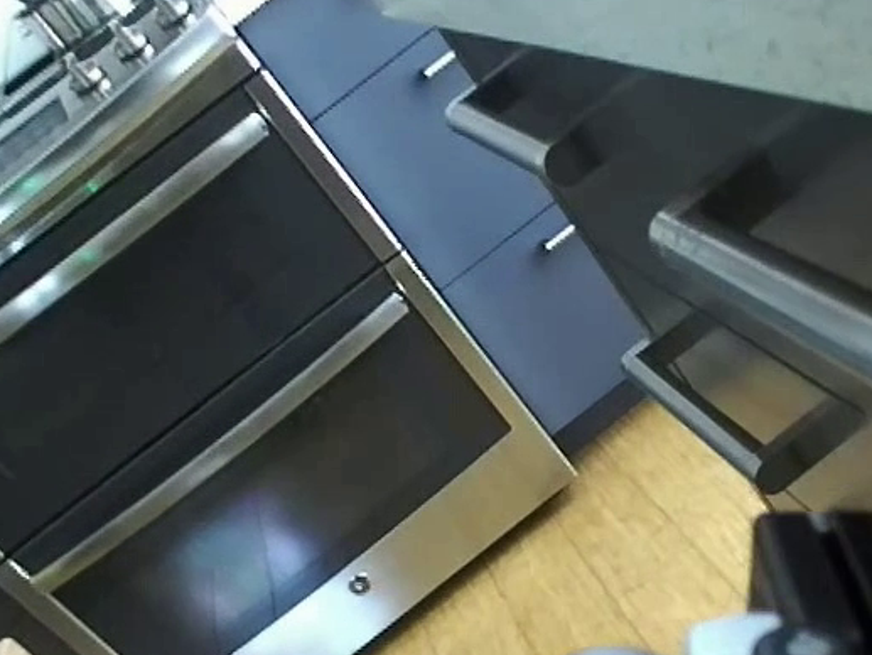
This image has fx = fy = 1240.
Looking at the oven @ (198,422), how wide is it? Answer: 2.3 ft.
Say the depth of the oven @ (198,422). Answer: 5.6 ft.
